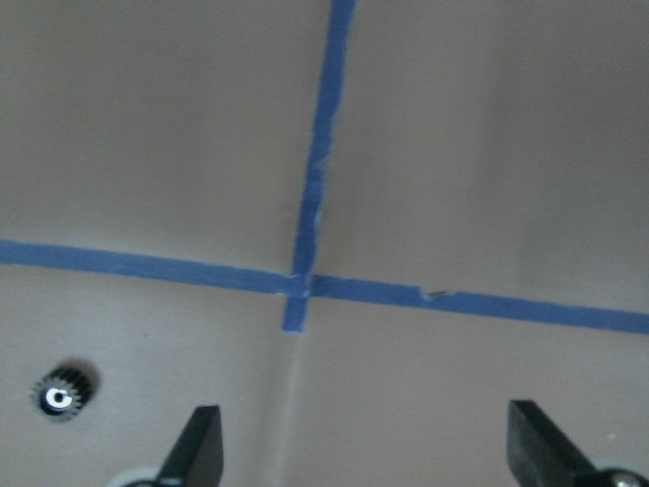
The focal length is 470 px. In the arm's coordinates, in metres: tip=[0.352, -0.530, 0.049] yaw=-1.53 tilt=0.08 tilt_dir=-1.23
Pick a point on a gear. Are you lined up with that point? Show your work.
Gear: pixel (62, 393)
Spot straight below the gripper: (343, 359)
Error right in the picture ≈ -0.126 m
Error up in the picture ≈ -0.010 m
Picture right, in the arm's axes = (cos(yaw), sin(yaw)) = (cos(-1.53), sin(-1.53)) = (0.041, -0.999)
Picture up, in the arm's axes = (-sin(yaw), cos(yaw)) = (0.999, 0.041)
Move = error right × picture right + error up × picture up = -0.126 × (0.041, -0.999) + (-0.010) × (0.999, 0.041) = (-0.015, 0.125) m
New position = tip + move = (0.352, -0.530) + (-0.015, 0.125) = (0.337, -0.405) m
Distance to move = √((-0.015)² + 0.125²) = 0.126 m
Lined up (within 0.02 m)? 0.126 ≥ 0.02, so no
